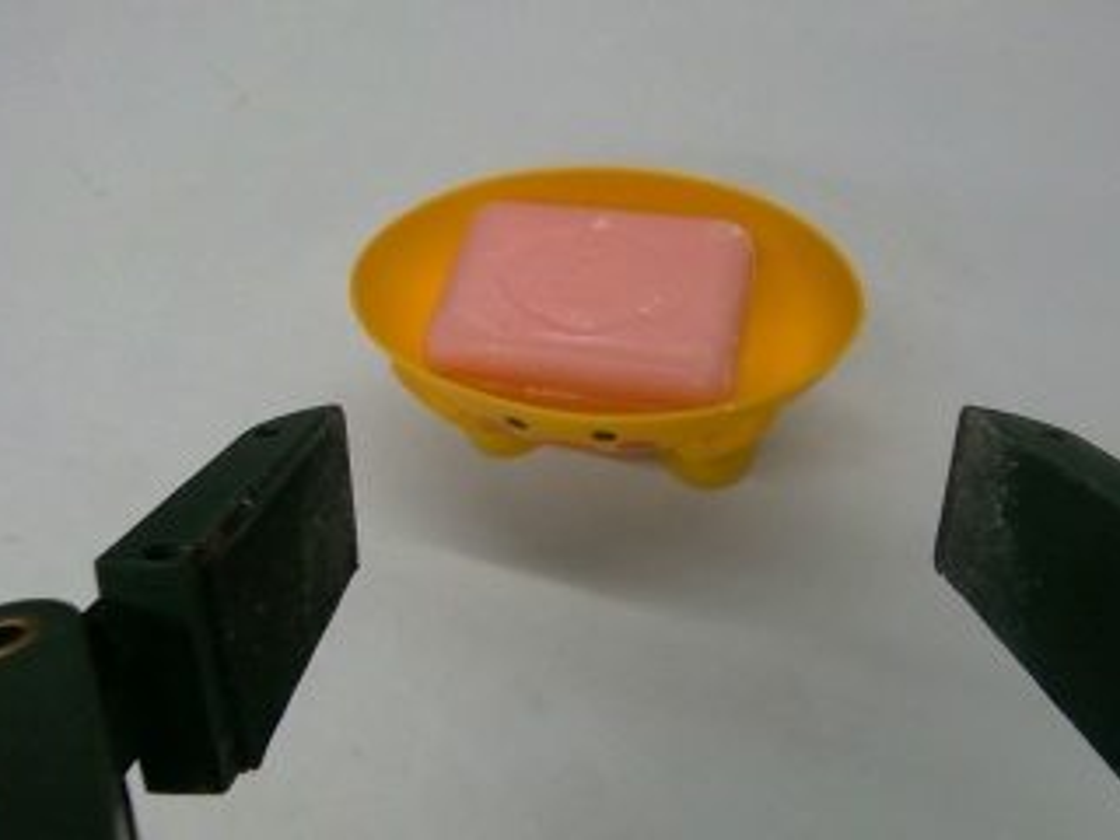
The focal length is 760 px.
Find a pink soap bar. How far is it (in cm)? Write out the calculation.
Position in the image: (586, 323)
Edge pixels: (442, 297), (738, 322)
Size in the image = √((738 - 442)² + (322 - 297)²) = 297 px
True size ≈ 7.4 cm
Distance = focal length × true size / size in the image = 760 × 7.4 / 297 = 18.9 cm
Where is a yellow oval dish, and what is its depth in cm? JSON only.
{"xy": [803, 323], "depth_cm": 19.3}
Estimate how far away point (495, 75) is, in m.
0.315
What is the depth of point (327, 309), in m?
0.269
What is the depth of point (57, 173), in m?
0.329
